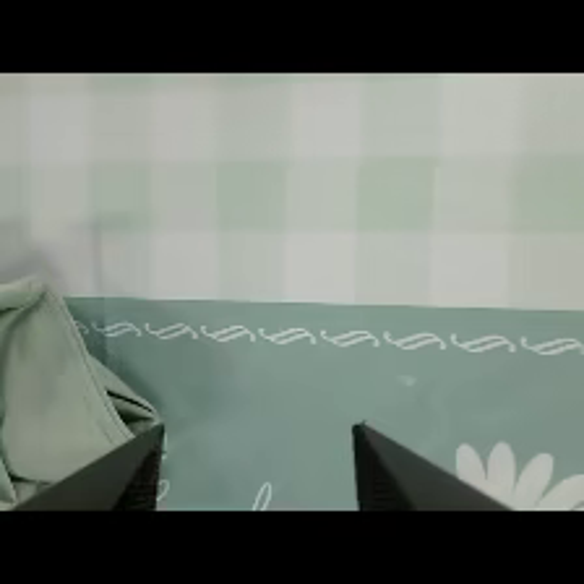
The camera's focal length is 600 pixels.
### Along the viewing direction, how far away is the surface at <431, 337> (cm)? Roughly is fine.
about 34 centimeters

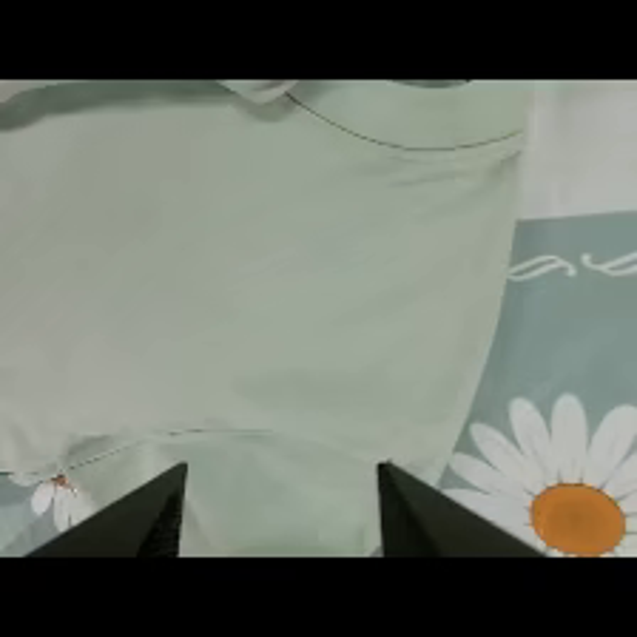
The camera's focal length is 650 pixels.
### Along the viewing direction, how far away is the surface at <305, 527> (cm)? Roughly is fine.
about 39 centimeters

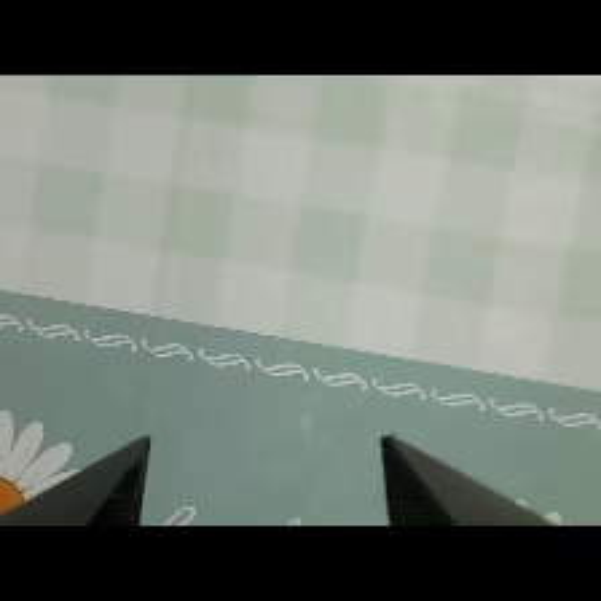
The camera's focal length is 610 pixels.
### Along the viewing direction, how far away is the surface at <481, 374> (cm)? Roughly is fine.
about 37 centimeters

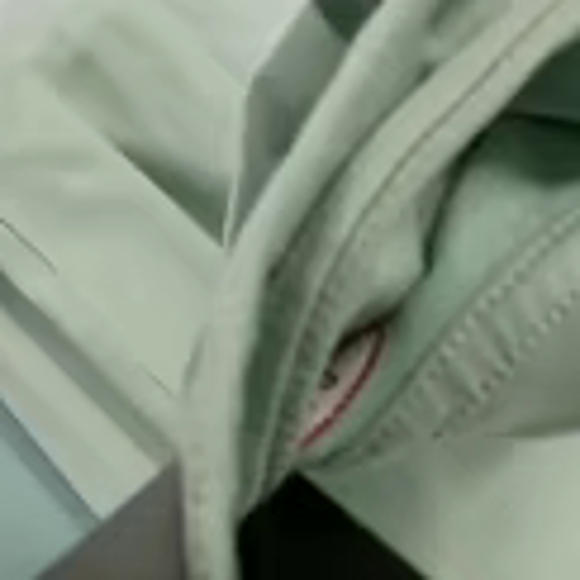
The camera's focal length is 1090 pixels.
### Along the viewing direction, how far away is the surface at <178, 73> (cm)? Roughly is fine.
about 41 centimeters

